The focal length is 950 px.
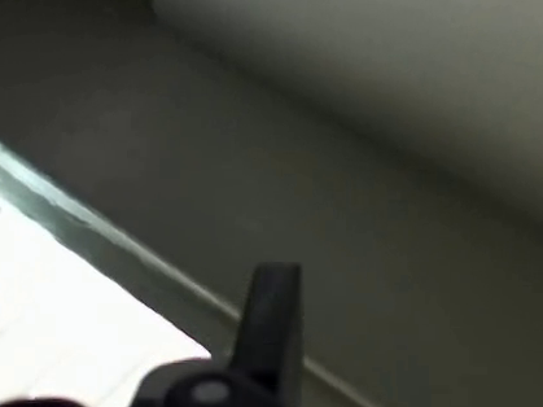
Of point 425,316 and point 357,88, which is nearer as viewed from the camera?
point 425,316

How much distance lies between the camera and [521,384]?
0.27 metres

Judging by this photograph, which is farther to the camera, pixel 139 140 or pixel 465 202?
pixel 139 140

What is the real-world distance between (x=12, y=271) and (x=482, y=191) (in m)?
0.16

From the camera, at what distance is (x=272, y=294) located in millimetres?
142

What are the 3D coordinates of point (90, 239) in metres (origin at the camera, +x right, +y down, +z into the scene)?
(-0.062, 0.012, 0.337)

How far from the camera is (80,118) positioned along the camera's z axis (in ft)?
1.20

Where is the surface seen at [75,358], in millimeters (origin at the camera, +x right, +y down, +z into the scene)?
(-61, 49, 312)

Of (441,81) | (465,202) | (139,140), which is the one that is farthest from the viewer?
(139,140)

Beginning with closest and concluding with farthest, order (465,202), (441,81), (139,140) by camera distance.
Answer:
1. (441,81)
2. (465,202)
3. (139,140)

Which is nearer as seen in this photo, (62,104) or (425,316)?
(425,316)

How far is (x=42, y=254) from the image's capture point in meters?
0.34

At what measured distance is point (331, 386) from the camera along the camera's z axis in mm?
281

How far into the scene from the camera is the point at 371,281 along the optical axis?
0.30 meters

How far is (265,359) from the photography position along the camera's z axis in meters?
0.13

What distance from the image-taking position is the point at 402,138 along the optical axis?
315 millimetres

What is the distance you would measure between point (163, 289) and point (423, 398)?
9.5 centimetres

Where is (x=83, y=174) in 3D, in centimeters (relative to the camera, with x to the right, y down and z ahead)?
(-6.6, -1.0, 35.0)

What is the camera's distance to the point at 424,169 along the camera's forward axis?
317 millimetres

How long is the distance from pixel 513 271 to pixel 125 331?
0.13 metres

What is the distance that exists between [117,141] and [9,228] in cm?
4.8

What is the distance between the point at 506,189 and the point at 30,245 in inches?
6.48
